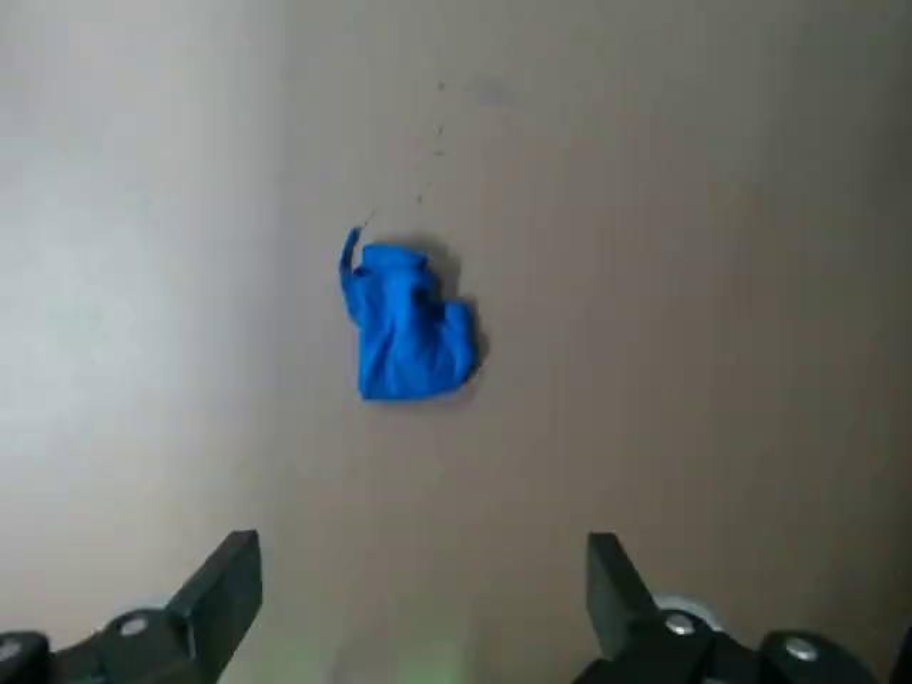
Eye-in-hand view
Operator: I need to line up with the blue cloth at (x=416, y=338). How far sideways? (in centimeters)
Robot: left: 2.9 centimeters
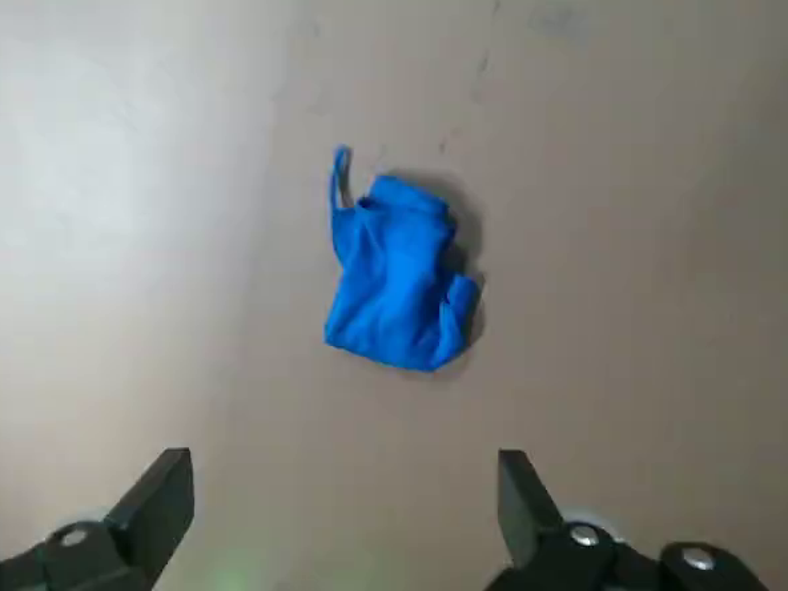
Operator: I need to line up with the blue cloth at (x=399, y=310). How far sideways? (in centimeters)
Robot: right: 2.5 centimeters
